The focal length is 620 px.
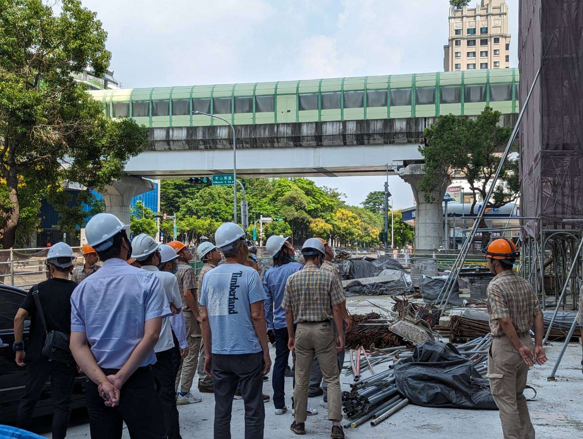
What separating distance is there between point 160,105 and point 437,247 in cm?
1766

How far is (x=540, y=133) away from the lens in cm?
1279

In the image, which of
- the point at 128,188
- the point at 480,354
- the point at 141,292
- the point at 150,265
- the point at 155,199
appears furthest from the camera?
the point at 155,199

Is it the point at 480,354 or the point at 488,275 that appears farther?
the point at 488,275

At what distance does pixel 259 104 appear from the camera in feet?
113

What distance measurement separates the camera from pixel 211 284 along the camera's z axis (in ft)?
16.1

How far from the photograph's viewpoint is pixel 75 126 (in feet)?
66.6

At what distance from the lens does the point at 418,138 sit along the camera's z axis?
32875mm

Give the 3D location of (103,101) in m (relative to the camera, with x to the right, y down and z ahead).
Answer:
(-11.20, -6.99, 36.81)

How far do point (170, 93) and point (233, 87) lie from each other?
3806 millimetres

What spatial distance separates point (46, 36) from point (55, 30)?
36 centimetres

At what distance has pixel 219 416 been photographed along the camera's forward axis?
15.6 feet

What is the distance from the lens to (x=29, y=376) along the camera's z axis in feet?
16.9

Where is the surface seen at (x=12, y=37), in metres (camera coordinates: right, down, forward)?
(-8.50, -5.54, 18.84)

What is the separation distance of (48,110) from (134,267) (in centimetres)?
1784

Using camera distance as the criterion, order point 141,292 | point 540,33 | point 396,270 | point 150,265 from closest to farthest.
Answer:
point 141,292, point 150,265, point 540,33, point 396,270

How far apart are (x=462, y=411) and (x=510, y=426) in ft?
6.16

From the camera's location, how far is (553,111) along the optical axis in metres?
12.9

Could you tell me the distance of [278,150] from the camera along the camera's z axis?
34781 millimetres

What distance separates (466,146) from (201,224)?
154 ft

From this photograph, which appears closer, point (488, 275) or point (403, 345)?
point (403, 345)

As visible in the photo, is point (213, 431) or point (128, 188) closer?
point (213, 431)

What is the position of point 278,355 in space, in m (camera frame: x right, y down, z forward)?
(-0.15, 1.55, 7.05)
